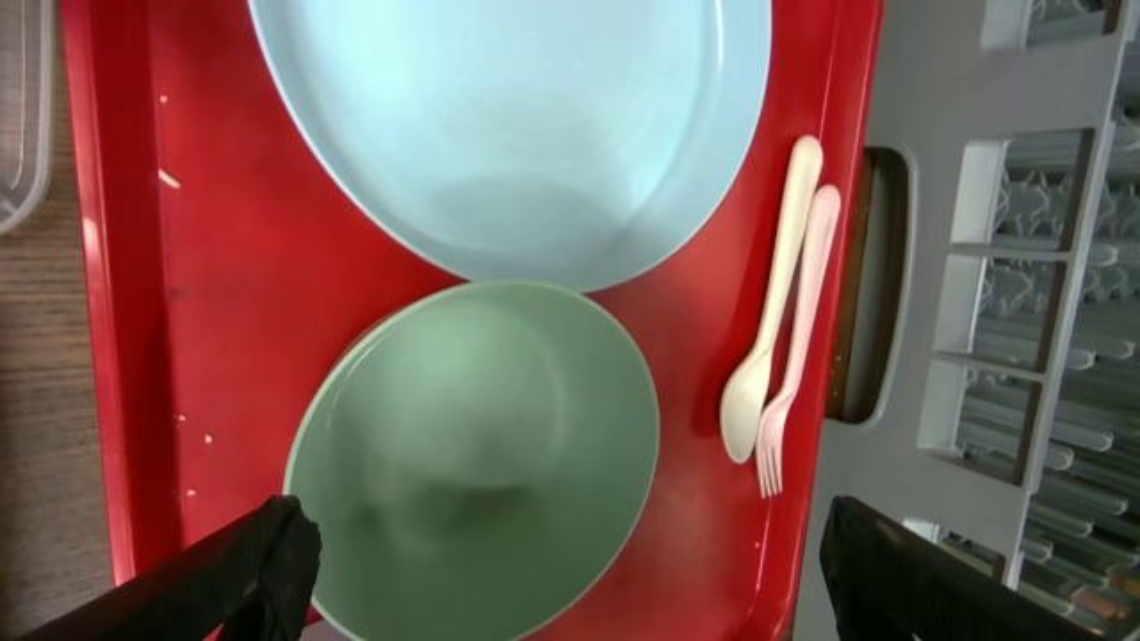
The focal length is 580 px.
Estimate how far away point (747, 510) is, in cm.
30.9
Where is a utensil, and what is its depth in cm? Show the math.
Location: (745, 390)
Edge pixels: (730, 455), (806, 136)
Apparent span = sqrt((806 - 730)^2 + (455 - 136)^2) = 328 px
Real span ≈ 15.3 cm
Depth = focal length * real span / apparent span = 580 * 15.3 / 328 = 27.1 cm
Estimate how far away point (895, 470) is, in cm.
30.2
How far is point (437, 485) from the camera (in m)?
0.211
